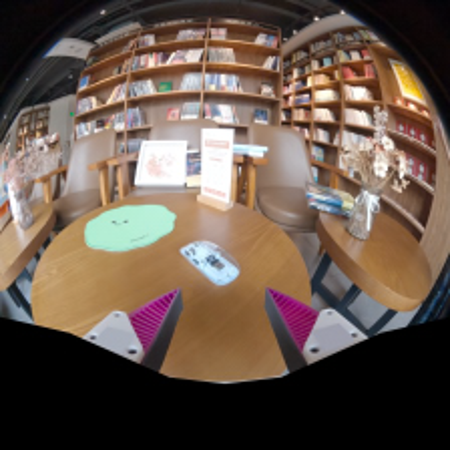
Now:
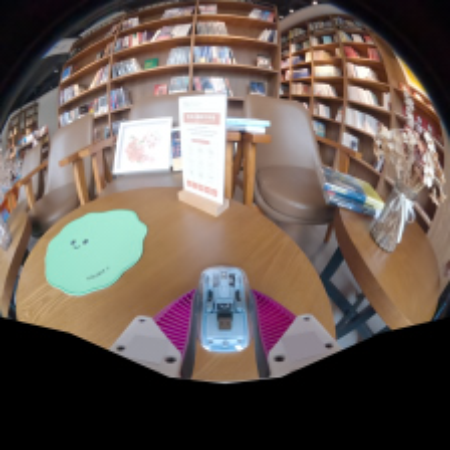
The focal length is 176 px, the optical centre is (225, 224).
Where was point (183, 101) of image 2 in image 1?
[205, 131]
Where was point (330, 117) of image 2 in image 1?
[328, 141]
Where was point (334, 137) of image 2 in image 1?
[332, 161]
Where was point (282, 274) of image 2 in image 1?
[268, 242]
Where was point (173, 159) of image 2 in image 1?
[187, 177]
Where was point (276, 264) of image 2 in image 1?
[264, 237]
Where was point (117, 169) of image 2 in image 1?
[138, 181]
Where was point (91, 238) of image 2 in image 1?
[130, 219]
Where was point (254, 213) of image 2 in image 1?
[251, 211]
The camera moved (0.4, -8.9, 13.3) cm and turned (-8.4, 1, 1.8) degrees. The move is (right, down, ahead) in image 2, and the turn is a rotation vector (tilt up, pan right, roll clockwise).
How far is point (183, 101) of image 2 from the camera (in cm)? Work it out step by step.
Same point in image 1: (205, 131)
Lens distortion: too large to triangulate
Depth by eye: about 25.3 cm
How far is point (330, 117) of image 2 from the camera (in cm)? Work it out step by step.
Same point in image 1: (328, 141)
Lens distortion: too large to triangulate
Depth by eye: about 196.8 cm
